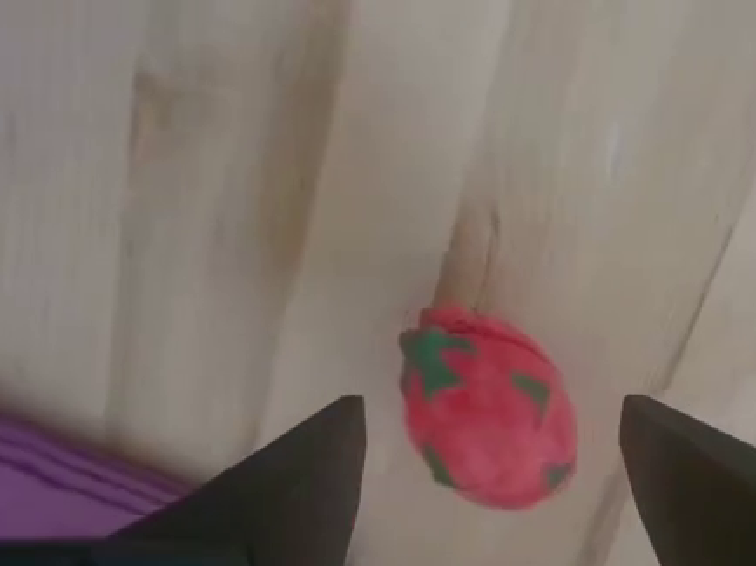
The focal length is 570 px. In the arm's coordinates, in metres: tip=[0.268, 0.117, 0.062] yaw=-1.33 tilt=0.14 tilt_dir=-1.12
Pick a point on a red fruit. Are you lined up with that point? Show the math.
Red fruit: pixel (490, 408)
Where the gripper would land: (465, 334)
Error right in the picture ≈ 0.006 m
Error up in the picture ≈ -0.018 m
Picture right, in the arm's axes = (cos(yaw), sin(yaw)) = (cos(-1.33), sin(-1.33)) = (0.238, -0.971)
Picture up, in the arm's axes = (-sin(yaw), cos(yaw)) = (0.971, 0.238)
Move = error right × picture right + error up × picture up = 0.006 × (0.238, -0.971) + (-0.018) × (0.971, 0.238) = (-0.016, -0.010) m
Goal = tip + move = (0.268, 0.117) + (-0.016, -0.010) = (0.252, 0.107) m
Distance to move = √((-0.016)² + (-0.010)²) = 0.019 m
Lined up (within 0.02 m)? 0.019 < 0.02, so yes
